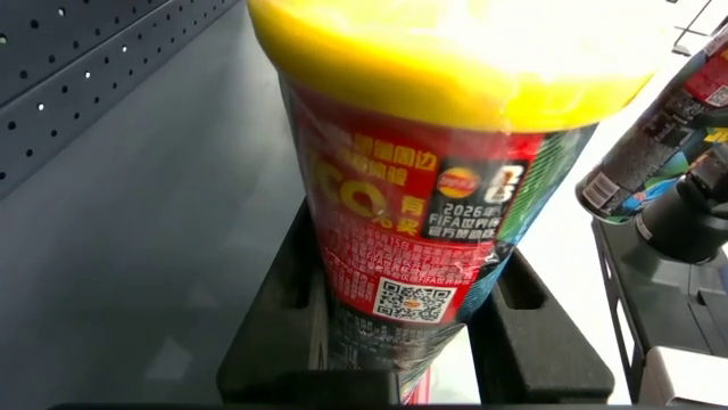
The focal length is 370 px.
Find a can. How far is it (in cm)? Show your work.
Position in the image: (680, 125)
Edges: (646, 110), (699, 157)
Size in the image = sqrt((699 - 646)^2 + (157 - 110)^2) = 71 px
Actual size: about 6.0 cm
Distance = focal length * actual size / size in the image = 370 * 6.0 / 71 = 31.3 cm
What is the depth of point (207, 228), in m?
0.268
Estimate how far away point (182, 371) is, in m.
0.204
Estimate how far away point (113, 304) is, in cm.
22.4
